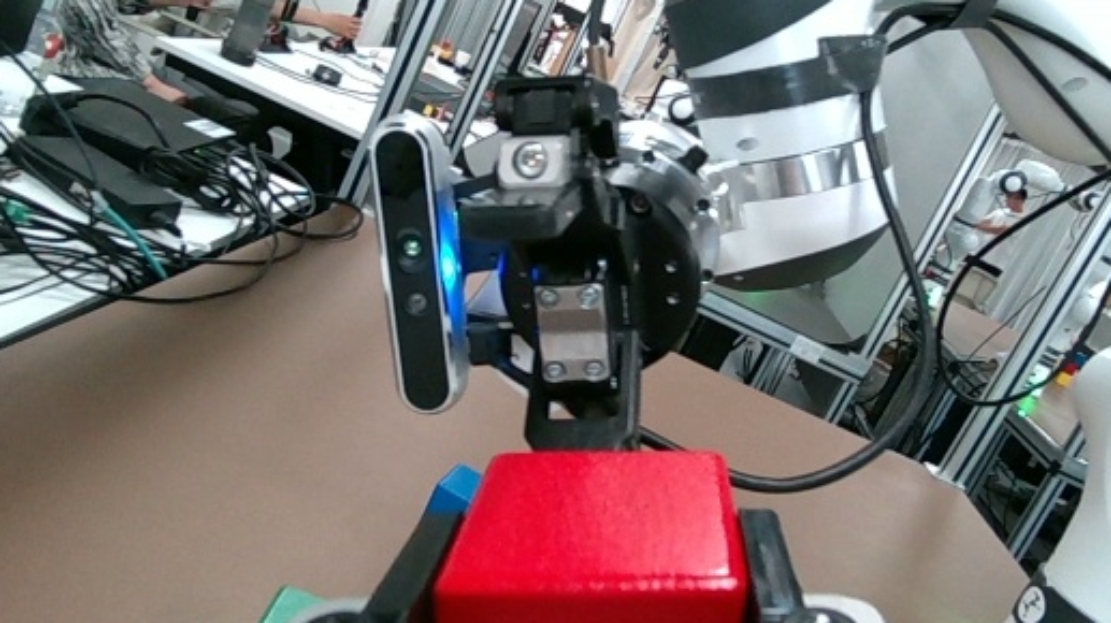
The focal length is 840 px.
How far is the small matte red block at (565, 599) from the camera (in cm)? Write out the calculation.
Physical span: about 4.8 cm
Opposite edges: (435, 599), (746, 599)
Apparent span = 746 - 435 = 311 px
Depth = focal length * physical span / apparent span = 840 * 4.8 / 311 = 13.0 cm
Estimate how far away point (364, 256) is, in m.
1.27
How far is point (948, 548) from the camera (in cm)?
123.0
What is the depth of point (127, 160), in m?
1.04
